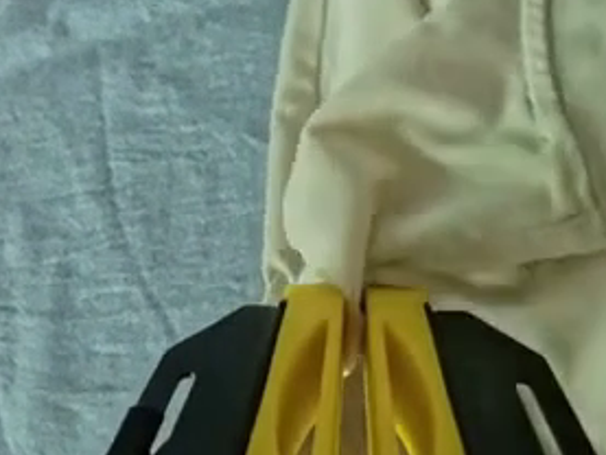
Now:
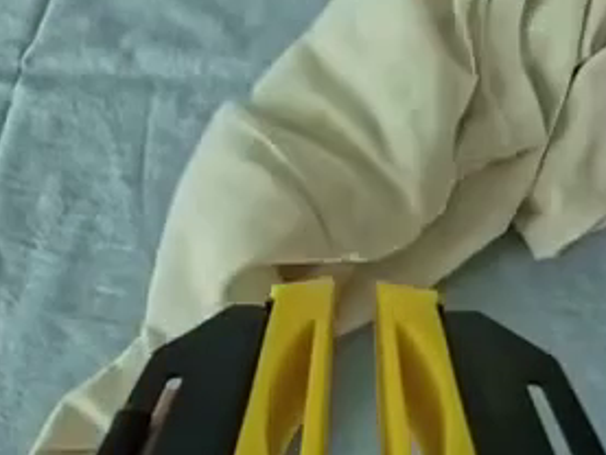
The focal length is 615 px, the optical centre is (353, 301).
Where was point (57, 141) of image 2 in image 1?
[8, 167]
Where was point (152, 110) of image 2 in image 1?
[103, 90]
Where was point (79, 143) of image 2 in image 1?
[31, 163]
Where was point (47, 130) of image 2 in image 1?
out of view
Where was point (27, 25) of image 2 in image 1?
out of view
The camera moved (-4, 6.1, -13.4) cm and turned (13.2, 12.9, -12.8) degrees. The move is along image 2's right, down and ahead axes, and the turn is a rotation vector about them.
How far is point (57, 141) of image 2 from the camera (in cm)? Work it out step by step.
In image 1: (8, 167)
Lens distortion: too large to triangulate
Estimated depth ≈ 43.1 cm
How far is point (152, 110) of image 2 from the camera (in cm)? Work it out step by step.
In image 1: (103, 90)
Lens distortion: too large to triangulate
Estimated depth ≈ 44.8 cm
